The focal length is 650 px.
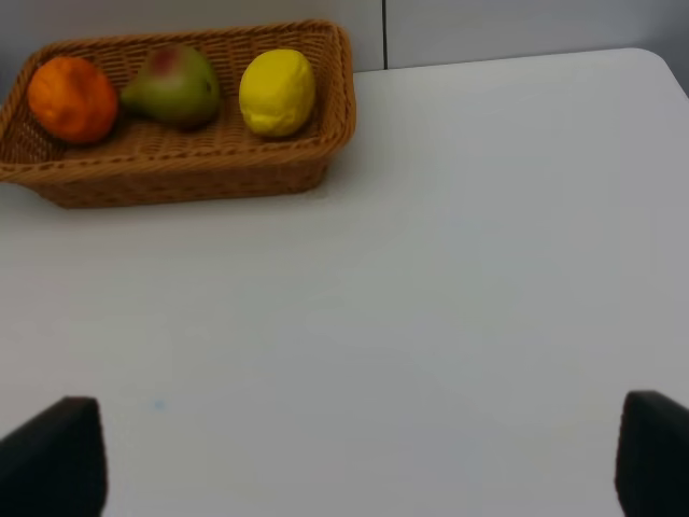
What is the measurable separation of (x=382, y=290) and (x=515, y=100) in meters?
0.262

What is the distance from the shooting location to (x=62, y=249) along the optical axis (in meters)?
0.531

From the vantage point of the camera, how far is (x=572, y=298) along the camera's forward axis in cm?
45.7

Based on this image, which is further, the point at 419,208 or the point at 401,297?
the point at 419,208

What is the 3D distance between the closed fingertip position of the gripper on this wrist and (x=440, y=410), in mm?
299

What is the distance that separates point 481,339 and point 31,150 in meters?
0.407

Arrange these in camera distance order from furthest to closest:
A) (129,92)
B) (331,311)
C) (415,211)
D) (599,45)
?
(599,45) > (129,92) > (415,211) > (331,311)

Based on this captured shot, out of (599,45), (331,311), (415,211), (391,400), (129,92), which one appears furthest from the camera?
(599,45)

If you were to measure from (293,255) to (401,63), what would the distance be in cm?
27.4

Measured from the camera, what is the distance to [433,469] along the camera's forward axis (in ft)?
1.255

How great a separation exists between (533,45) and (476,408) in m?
0.414

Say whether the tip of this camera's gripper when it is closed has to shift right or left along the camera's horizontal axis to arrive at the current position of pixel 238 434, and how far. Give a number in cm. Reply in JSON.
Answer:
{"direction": "left", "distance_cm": 7.0}

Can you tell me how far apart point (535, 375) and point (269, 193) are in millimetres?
263

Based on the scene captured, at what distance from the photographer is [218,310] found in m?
0.475

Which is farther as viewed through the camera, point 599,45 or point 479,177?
point 599,45

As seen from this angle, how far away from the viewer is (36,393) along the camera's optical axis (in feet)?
1.444

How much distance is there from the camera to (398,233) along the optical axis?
0.514 meters

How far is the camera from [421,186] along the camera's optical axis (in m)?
0.548

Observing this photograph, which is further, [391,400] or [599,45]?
[599,45]

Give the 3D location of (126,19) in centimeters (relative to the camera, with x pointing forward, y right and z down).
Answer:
(62.3, -20.6, -23.1)

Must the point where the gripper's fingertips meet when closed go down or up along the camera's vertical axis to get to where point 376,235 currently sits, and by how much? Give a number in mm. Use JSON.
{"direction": "up", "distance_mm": 52}

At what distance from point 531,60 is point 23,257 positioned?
20.03 inches

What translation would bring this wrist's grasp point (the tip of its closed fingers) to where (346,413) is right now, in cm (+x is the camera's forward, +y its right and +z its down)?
(29.2, -0.3, 6.5)

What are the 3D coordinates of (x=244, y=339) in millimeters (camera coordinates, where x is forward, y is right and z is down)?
(456, -69, 54)

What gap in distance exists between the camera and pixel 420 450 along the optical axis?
0.391m

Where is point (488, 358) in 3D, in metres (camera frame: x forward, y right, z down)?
(0.430, 0.096, 0.063)

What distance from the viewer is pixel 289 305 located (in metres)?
0.474
